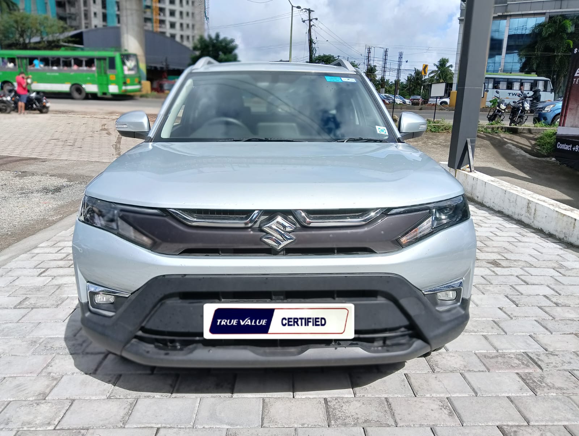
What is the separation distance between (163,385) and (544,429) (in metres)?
1.80

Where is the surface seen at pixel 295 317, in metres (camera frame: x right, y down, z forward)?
(0.02, 0.41, 1.96)

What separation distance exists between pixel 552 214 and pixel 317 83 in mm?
3434

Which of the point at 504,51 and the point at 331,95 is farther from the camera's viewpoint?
the point at 504,51

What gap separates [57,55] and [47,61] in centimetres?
74

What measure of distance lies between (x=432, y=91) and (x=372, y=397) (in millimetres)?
32239

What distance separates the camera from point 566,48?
47.7 meters

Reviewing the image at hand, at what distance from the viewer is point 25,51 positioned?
29938 mm

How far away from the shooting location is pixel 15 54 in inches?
1168

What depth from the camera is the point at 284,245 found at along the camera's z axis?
1922mm

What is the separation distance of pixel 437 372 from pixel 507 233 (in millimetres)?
3341

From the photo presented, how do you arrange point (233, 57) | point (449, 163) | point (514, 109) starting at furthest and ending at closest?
point (233, 57)
point (514, 109)
point (449, 163)

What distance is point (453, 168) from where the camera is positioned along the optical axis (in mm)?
7637

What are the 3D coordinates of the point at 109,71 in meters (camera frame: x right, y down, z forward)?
(-11.30, -9.17, 29.47)

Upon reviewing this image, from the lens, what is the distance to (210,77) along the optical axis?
3.42 metres

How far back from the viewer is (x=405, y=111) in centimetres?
348

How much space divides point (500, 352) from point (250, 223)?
5.93ft

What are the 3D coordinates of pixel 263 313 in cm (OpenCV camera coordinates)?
(-11, 40, 195)

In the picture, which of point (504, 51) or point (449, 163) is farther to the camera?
point (504, 51)

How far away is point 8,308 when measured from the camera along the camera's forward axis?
327cm

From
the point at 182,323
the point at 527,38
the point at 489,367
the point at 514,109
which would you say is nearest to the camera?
the point at 182,323

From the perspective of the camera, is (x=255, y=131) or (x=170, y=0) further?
(x=170, y=0)

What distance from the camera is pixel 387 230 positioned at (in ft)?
6.52
